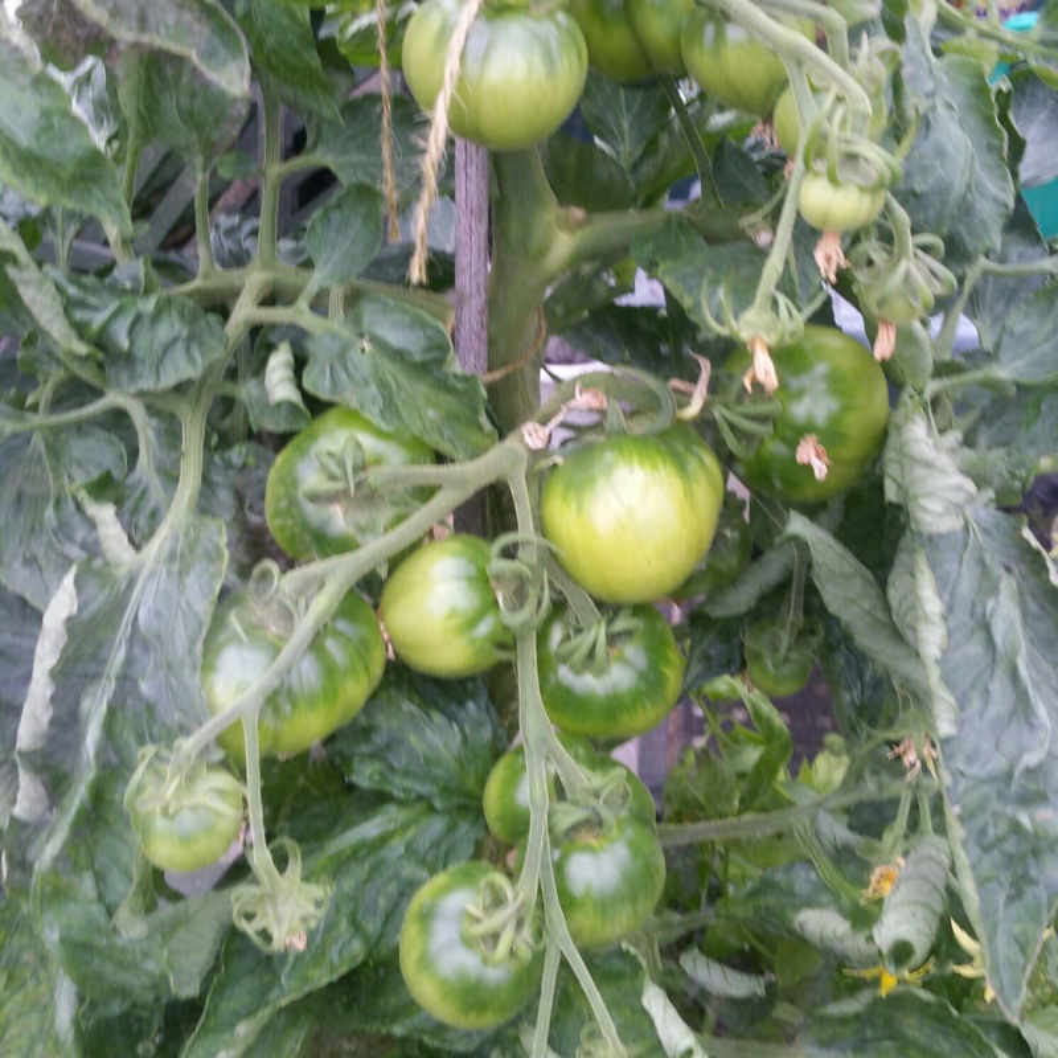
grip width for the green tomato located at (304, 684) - 7 centimeters
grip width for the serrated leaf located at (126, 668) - 6 centimeters
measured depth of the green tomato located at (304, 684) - 52 centimeters
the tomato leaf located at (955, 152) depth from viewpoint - 51 centimeters
